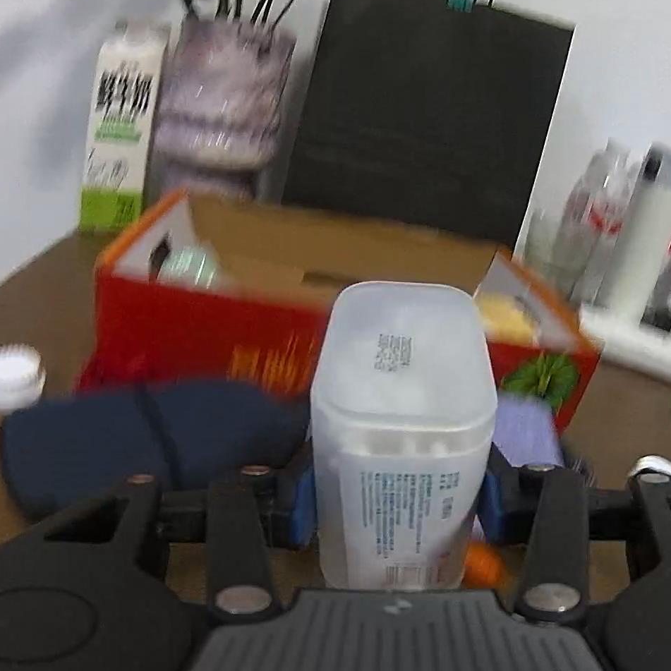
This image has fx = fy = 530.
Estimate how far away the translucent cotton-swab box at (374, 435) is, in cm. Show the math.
Actual size ≈ 3.9 cm
Endpoints: (310, 434), (491, 438)
Size in the image = √((491 − 310)² + (438 − 434)²) = 181 px
Depth = focal length × actual size / size in the image = 530 × 3.9 / 181 = 11.4 cm
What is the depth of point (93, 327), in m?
0.343
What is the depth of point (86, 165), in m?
0.482
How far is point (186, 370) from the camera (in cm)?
30.3
